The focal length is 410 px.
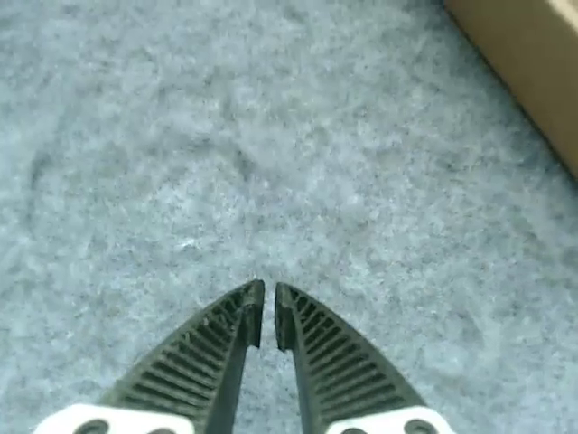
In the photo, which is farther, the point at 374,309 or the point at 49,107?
the point at 49,107

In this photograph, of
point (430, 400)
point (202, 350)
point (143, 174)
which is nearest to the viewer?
point (202, 350)

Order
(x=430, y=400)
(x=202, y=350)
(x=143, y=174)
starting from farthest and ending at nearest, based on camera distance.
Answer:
1. (x=143, y=174)
2. (x=430, y=400)
3. (x=202, y=350)

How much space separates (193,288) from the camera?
0.149 m

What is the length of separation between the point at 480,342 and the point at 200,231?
108mm

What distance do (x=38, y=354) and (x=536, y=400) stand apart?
0.565ft

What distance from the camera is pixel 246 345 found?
4.35 inches

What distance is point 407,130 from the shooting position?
0.533ft

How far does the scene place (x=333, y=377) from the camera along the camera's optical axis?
0.089 m

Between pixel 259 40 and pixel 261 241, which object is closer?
pixel 261 241

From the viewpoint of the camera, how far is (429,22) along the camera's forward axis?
0.176 metres

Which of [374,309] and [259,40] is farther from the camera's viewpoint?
[259,40]

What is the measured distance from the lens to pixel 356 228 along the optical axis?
15.3 cm

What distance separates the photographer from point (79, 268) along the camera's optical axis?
0.500ft

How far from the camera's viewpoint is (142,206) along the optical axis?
159 millimetres

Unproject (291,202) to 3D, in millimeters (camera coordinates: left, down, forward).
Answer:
(3, -6, 156)

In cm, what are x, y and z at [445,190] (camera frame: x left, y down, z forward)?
(-5.6, -1.0, 15.5)

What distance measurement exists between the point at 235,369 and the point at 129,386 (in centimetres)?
2.5

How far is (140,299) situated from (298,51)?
4.68 inches

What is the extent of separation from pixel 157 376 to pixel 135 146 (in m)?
0.108

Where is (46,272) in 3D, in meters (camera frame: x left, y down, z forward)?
(0.095, 0.021, 0.153)

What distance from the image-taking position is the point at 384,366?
92 mm

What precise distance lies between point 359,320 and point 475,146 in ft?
0.266
